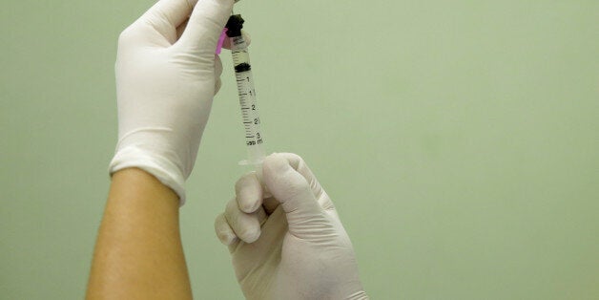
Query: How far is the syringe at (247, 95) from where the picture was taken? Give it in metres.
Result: About 0.450 metres
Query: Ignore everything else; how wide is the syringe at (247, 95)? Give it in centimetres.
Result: About 0.9 centimetres
